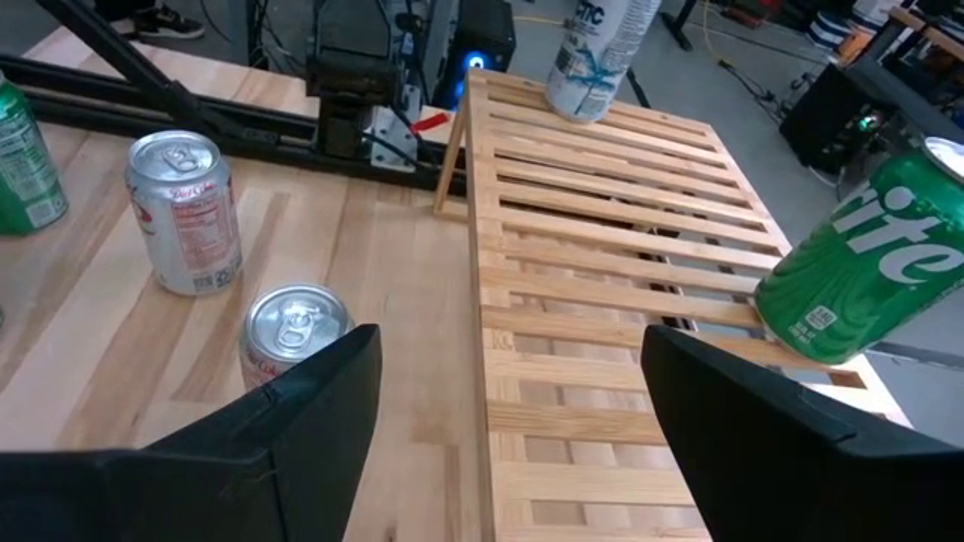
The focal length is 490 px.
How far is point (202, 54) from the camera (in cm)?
207.5
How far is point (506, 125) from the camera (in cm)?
38.3
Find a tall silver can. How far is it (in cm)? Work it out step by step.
Position in the image: (607, 27)
Edge pixels: (565, 35), (628, 66)
Span in pixels = √((628 − 565)² + (66 − 35)²) = 70 px
Real span ≈ 5.5 cm
Depth = focal length × real span ÷ span in pixels = 490 × 5.5 ÷ 70 = 38.5 cm
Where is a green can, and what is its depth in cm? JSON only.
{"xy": [875, 265], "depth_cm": 23.7}
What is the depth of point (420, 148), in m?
0.588
